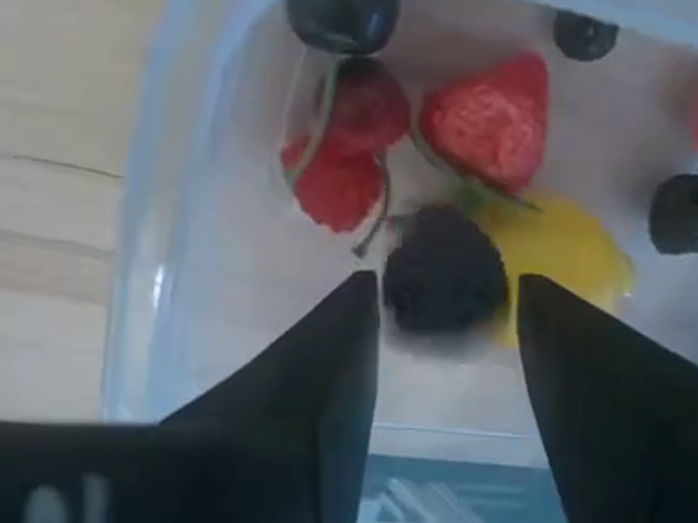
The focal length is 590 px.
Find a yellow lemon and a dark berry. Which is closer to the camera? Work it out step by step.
Yellow lemon: pixel (567, 249), depth ≈ 15.8 cm
Dark berry: pixel (444, 273), depth ≈ 10.4 cm
Compare the depths: 10.4 < 15.8
Closer to the camera: dark berry
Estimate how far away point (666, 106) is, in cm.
17.3
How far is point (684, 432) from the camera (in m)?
0.055
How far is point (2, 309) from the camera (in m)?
0.186
